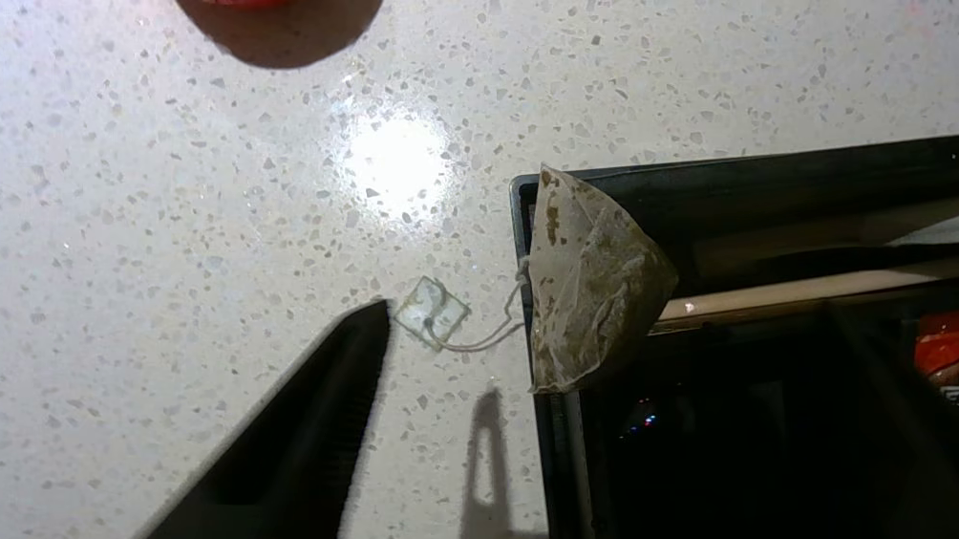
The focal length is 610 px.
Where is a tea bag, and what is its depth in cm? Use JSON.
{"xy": [602, 273], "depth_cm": 12.0}
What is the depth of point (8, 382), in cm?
21.5
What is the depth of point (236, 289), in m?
0.219
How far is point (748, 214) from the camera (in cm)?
15.3
